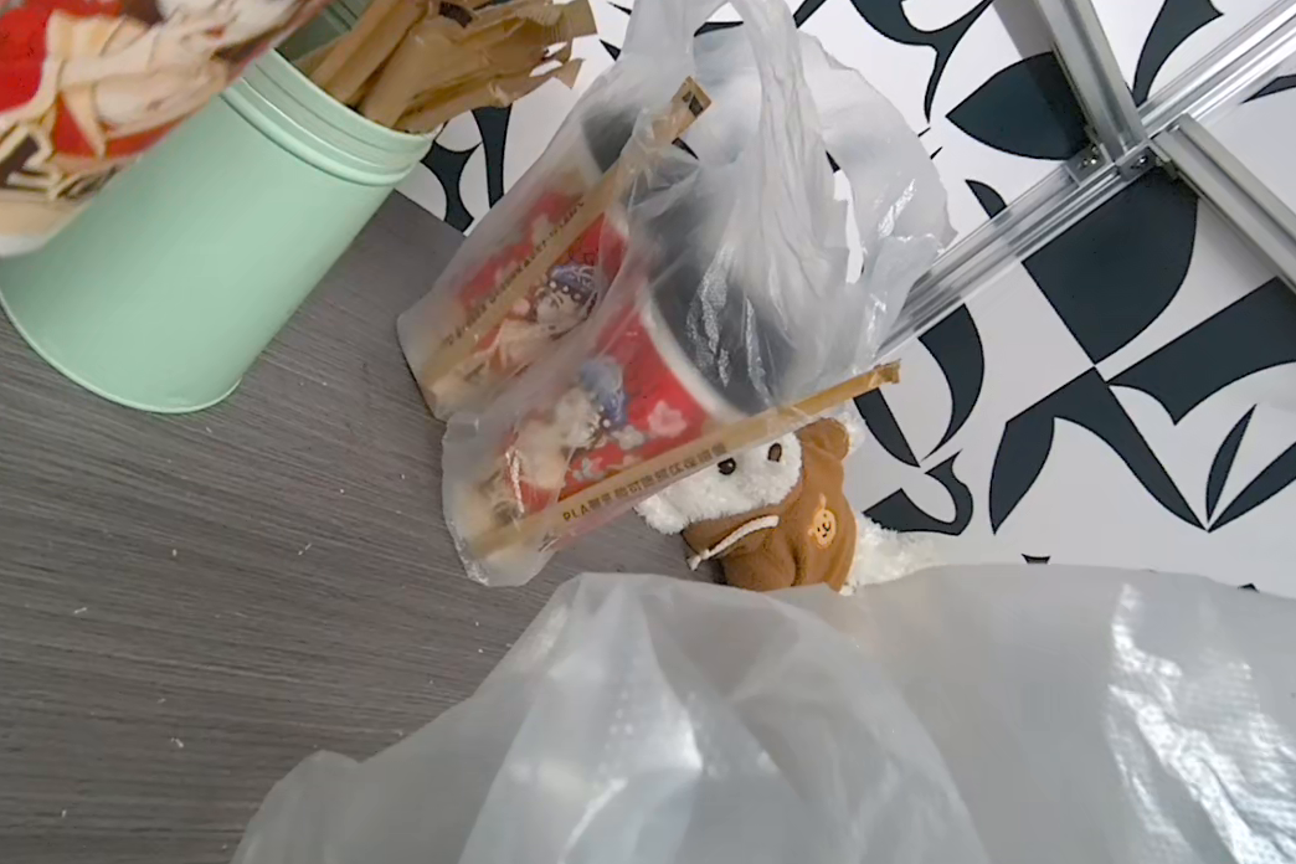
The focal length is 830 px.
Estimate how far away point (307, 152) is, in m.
0.271
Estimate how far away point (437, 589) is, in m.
0.418
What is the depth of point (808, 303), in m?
0.342
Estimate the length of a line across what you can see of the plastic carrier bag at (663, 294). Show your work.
Actual size: about 18.7 cm
Edges: (510, 196), (834, 404)
Size in the image = sqrt((834 - 510)^2 + (404 - 196)^2) = 385 px
